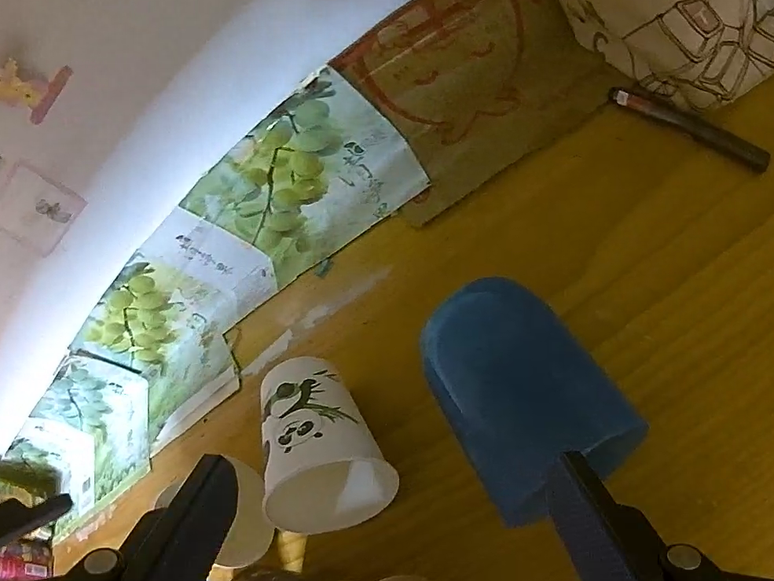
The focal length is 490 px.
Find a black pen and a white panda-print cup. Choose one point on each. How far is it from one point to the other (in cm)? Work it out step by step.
Black pen: pixel (692, 127), depth ~ 22.1 cm
White panda-print cup: pixel (319, 443), depth ~ 22.8 cm
Difference across the image ~ 26.7 cm
Depth difference = 22.8 - 22.1 = 0.7 cm
Straight-line distance = sqrt(difference across the image**2 + depth difference**2) = sqrt(26.7**2 + 0.7**2) = 26.7 cm
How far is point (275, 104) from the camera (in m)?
0.300
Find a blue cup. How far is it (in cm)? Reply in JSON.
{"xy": [525, 396], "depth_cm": 18.0}
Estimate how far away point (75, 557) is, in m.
0.475
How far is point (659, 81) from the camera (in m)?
0.235
